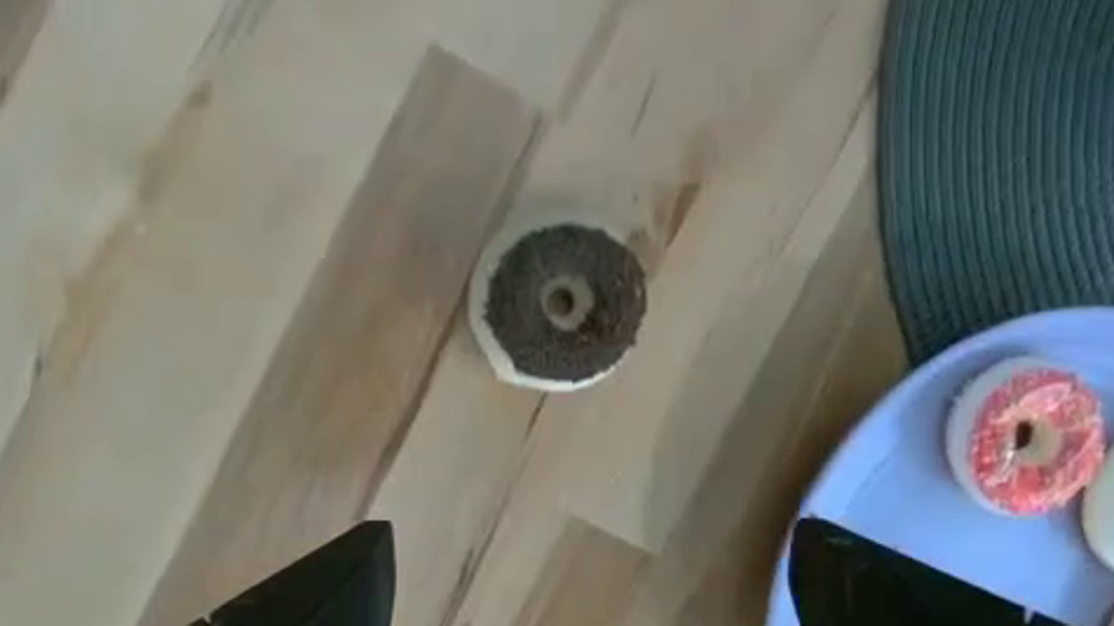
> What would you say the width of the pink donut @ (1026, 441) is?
4.8 cm
